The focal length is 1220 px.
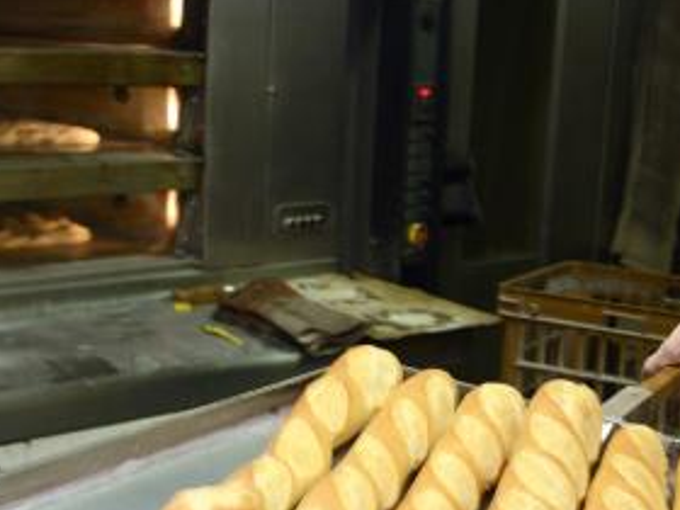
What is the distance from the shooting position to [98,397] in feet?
7.73

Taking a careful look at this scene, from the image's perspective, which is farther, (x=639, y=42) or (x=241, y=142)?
(x=639, y=42)

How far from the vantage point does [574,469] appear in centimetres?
145

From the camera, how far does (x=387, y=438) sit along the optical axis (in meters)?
1.52

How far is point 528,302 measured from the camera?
264 centimetres

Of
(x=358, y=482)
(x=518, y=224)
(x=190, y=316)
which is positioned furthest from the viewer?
(x=518, y=224)

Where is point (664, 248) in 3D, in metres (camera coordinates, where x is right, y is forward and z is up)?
(1.12, 4.15, 0.02)

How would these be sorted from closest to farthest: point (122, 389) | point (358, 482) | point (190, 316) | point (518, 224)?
1. point (358, 482)
2. point (122, 389)
3. point (190, 316)
4. point (518, 224)

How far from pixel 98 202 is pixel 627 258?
1.90 meters

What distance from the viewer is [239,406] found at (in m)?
1.64

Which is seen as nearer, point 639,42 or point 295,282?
point 295,282

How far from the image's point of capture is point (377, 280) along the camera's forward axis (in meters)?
3.14

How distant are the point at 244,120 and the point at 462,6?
71cm

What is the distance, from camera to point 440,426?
5.25 ft

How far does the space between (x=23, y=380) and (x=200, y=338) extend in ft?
1.38

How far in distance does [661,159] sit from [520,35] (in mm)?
702

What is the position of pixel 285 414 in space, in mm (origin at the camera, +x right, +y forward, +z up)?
(-72, 1678, -215)

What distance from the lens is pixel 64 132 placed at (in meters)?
2.90

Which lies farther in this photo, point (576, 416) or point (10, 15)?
point (10, 15)

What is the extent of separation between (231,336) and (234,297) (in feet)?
0.47

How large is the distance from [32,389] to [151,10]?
1.12m

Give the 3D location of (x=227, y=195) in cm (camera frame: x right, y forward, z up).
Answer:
(-27, 302, 15)

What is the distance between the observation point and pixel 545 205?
3861 millimetres
